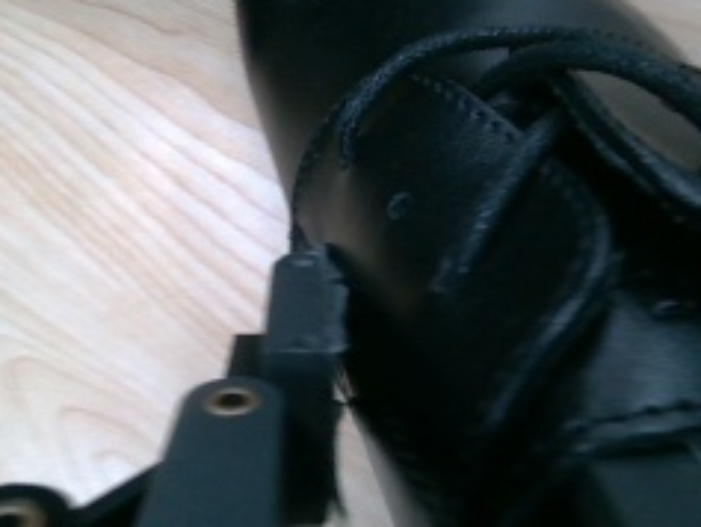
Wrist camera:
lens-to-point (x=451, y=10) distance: 109 millimetres.
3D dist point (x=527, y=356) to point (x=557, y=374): 3 millimetres.
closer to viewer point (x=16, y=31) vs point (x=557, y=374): Point (x=557, y=374).
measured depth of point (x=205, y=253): 203 millimetres.
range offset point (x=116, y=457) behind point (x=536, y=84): 106 millimetres.
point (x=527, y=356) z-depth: 68 millimetres.
